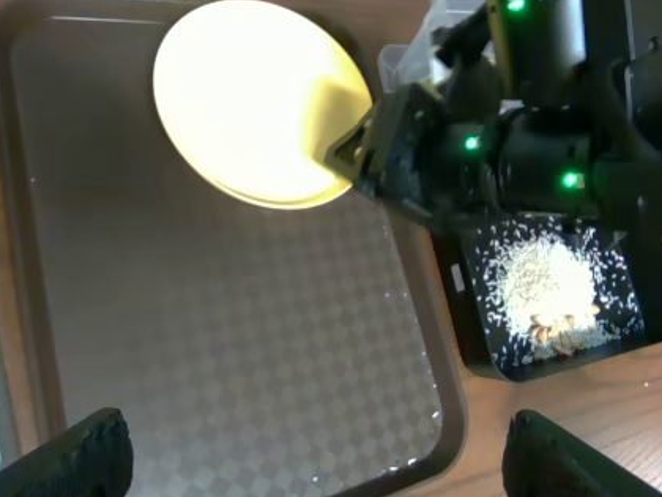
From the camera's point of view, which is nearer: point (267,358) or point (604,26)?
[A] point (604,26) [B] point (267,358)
A
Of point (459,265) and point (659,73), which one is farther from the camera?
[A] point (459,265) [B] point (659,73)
A
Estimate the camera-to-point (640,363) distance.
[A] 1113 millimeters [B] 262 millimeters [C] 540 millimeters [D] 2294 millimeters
C
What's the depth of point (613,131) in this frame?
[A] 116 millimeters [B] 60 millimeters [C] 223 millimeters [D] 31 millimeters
C
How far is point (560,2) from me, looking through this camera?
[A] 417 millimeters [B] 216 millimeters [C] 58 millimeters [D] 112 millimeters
B
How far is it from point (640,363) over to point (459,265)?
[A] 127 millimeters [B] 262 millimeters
B
